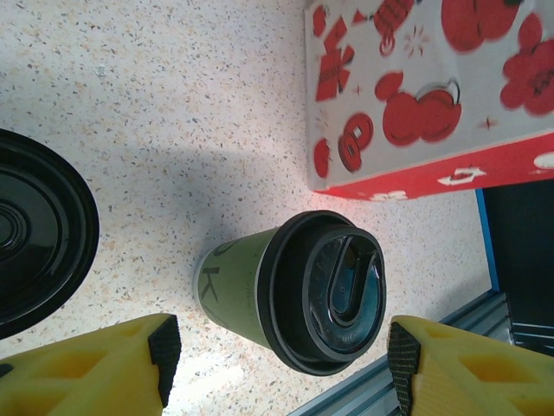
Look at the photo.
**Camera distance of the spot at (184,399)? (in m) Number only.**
0.235

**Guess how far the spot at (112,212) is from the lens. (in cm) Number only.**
22.2

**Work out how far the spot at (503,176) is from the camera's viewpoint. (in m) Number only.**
0.253

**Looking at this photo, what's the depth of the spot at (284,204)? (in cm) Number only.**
32.2

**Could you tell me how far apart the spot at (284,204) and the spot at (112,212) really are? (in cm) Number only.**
15.3

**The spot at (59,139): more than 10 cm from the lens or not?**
Yes.

